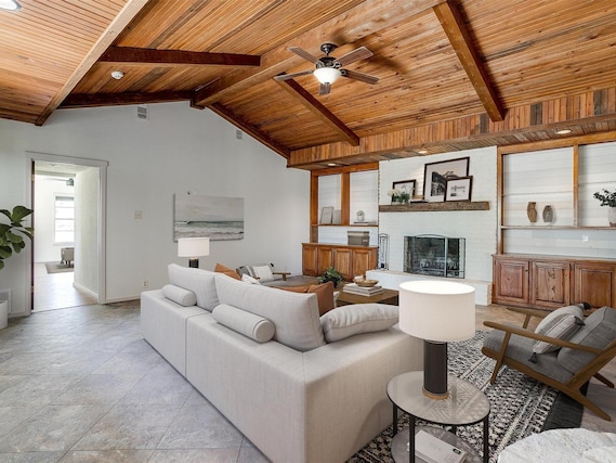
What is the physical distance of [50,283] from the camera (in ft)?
23.5

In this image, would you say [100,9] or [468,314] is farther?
[100,9]

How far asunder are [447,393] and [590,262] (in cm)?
440

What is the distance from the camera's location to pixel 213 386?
229 cm

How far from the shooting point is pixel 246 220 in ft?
24.3

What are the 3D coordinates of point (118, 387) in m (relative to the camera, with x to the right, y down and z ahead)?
(-1.51, 1.24, 2.67)

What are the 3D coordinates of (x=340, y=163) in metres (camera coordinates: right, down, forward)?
(0.74, -1.54, 7.51)

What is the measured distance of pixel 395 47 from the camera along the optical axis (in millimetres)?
4198

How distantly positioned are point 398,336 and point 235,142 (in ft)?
19.7

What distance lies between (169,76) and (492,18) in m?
4.32

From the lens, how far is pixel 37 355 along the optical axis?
3310 mm

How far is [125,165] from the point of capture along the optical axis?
558cm

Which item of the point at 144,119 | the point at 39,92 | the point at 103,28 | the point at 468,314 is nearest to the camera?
the point at 468,314

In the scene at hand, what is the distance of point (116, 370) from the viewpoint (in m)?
2.98

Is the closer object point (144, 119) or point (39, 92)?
point (39, 92)

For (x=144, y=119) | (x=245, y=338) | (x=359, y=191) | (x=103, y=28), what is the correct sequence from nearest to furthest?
(x=245, y=338), (x=103, y=28), (x=144, y=119), (x=359, y=191)

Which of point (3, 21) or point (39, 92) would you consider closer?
point (3, 21)

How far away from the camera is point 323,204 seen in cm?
854

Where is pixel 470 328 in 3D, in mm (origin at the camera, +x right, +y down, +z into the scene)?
(790, 469, 1609)

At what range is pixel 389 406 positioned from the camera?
208 centimetres

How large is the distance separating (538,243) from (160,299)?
5.74 metres

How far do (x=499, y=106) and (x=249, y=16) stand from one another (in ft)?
11.8

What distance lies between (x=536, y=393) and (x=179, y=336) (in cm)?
289
